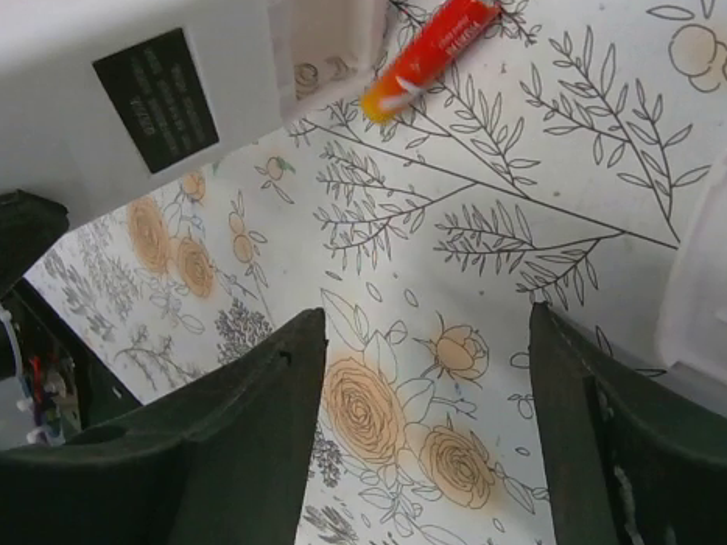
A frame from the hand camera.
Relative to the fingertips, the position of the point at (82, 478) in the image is lower.
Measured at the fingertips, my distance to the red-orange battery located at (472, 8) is 0.073 m.
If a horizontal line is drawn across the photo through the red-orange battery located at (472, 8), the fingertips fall below it.
